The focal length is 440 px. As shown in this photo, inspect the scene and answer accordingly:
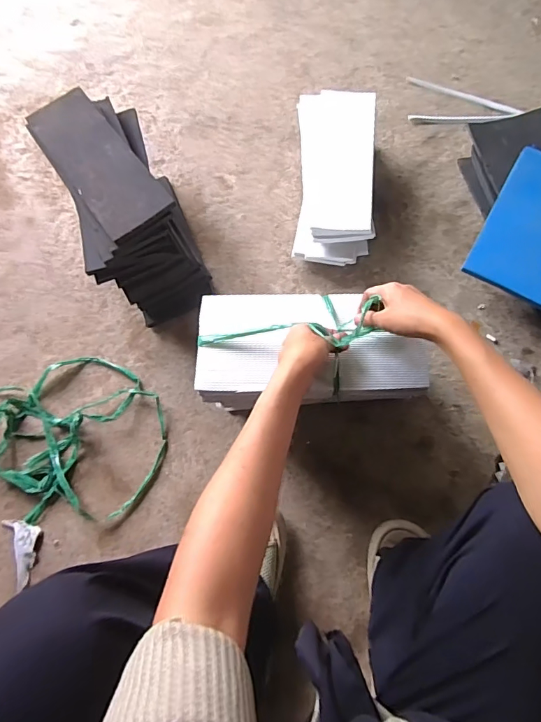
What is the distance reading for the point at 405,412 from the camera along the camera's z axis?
71.6cm

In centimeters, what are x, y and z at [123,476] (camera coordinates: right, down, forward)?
(-22.8, 17.9, 74.6)

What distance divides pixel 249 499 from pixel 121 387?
19.77 inches

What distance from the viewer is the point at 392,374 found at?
53.0 centimetres

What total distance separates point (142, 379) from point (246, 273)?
0.26 m

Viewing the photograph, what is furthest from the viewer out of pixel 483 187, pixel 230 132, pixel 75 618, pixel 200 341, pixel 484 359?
pixel 230 132

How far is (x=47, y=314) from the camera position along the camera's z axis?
834 millimetres

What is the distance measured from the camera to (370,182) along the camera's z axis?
2.319 ft

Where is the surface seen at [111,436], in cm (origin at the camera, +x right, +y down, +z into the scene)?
(-25.2, 11.7, 75.6)

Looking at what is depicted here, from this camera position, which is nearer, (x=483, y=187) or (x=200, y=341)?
(x=200, y=341)

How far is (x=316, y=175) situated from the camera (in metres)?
0.78

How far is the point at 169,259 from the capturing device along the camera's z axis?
69.7 cm

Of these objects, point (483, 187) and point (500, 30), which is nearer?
point (483, 187)

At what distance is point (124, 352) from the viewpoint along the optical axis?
0.81 metres

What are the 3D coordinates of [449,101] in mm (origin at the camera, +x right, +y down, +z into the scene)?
(374, -541, 840)

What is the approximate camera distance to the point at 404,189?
83.4cm

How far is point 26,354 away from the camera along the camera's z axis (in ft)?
2.66

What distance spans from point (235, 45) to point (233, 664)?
1139 mm

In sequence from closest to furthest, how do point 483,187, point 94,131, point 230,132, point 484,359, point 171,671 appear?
point 171,671 → point 484,359 → point 94,131 → point 483,187 → point 230,132

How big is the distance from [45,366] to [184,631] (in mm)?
658

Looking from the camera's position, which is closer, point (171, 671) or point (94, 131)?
point (171, 671)

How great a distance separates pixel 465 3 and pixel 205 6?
622mm

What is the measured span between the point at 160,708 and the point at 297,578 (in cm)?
48.0
